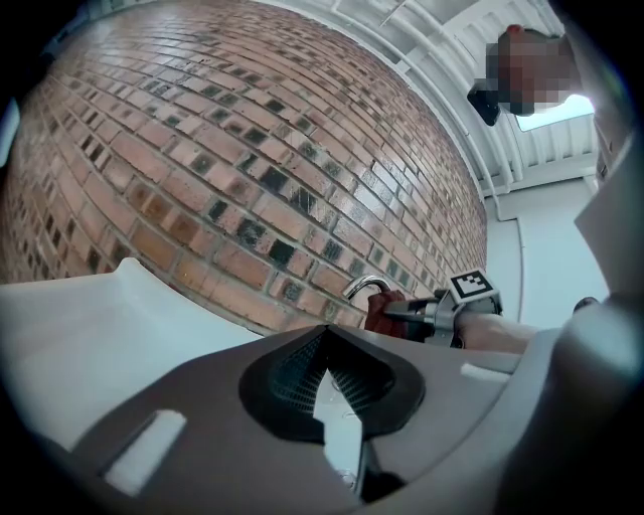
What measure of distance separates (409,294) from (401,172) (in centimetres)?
43.9

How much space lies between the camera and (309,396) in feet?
0.271

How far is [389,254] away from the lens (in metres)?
0.436

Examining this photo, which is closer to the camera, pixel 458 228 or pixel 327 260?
pixel 327 260

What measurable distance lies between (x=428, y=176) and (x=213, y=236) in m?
0.816

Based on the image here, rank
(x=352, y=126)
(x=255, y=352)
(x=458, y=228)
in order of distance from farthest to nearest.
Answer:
1. (x=458, y=228)
2. (x=352, y=126)
3. (x=255, y=352)

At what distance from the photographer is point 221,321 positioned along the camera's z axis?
0.822ft

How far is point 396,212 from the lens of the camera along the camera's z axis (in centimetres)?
45.4

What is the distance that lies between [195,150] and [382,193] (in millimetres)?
500

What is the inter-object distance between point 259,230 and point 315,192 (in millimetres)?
156

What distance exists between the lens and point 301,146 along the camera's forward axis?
0.326 meters

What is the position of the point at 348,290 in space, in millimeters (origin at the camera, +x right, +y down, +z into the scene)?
(46, 61, 264)

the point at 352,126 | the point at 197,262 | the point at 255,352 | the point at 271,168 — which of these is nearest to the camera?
the point at 255,352

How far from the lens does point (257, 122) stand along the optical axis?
279 mm

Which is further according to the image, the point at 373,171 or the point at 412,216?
the point at 412,216

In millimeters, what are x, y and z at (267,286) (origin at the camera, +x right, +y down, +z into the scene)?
(-112, 61, 294)

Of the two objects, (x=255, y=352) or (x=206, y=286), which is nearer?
(x=255, y=352)

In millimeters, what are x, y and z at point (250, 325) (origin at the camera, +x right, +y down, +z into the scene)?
(-148, 141, 276)

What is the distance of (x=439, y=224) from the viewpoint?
1.892 ft

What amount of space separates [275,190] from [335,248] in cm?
19.0

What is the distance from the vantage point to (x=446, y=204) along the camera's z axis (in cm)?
62.1

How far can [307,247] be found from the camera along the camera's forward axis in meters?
0.330

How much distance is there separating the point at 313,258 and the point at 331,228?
0.083 m
